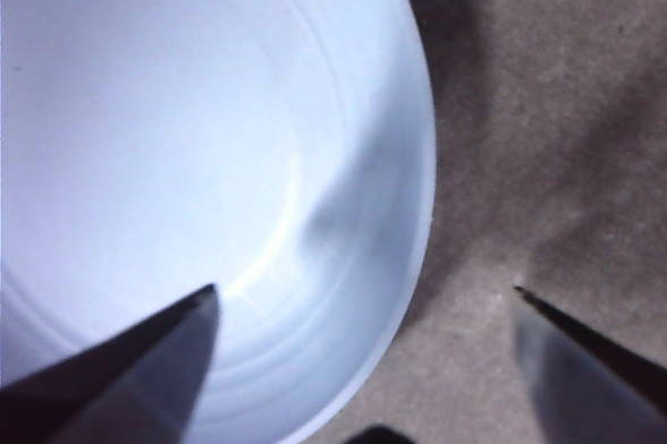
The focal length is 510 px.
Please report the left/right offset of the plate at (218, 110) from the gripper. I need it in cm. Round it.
left: 5
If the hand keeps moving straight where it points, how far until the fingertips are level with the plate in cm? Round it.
4
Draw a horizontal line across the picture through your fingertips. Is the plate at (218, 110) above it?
yes
